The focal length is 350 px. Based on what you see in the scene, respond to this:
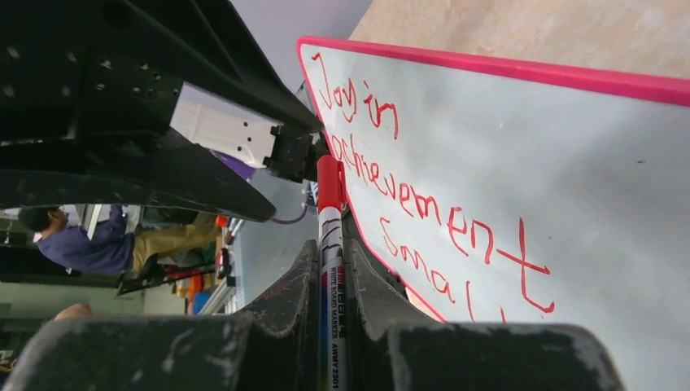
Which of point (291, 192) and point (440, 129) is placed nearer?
point (440, 129)

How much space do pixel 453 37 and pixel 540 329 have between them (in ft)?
1.693

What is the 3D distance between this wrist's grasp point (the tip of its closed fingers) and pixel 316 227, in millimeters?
511

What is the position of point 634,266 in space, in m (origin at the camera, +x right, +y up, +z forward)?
(0.113, -0.027, 0.136)

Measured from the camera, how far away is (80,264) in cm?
251.0

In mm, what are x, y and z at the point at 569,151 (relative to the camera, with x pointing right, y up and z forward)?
(87, 18, 135)

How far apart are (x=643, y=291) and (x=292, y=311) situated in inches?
5.68

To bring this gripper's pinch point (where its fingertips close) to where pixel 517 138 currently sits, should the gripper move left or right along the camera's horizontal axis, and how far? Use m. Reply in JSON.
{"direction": "right", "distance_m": 0.080}

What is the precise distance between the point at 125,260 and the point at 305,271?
3.122 meters

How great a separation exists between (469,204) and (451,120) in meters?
0.056

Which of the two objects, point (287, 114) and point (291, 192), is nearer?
point (287, 114)

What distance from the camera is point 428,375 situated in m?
0.031

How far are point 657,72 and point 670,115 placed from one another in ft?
0.839

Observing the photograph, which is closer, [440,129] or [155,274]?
[440,129]

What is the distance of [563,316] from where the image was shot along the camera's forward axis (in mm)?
190

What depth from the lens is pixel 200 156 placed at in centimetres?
17.9

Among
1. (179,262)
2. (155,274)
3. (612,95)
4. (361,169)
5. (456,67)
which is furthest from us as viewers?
(179,262)

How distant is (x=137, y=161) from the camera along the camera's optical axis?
153mm

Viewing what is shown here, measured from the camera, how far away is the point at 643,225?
0.124 metres

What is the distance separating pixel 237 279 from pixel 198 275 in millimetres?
2957

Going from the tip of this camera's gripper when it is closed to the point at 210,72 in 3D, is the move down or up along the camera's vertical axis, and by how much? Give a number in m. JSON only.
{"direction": "up", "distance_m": 0.065}

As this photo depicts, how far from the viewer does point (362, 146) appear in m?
0.315

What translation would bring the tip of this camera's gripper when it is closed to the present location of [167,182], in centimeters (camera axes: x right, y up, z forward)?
(-7.3, 2.7, 0.3)

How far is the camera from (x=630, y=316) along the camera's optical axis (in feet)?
0.493

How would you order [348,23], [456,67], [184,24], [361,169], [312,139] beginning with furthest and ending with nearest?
[348,23]
[312,139]
[361,169]
[456,67]
[184,24]

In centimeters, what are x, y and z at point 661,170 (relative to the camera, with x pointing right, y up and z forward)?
(10.0, 0.9, 11.0)

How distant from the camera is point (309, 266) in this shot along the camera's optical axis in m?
0.108
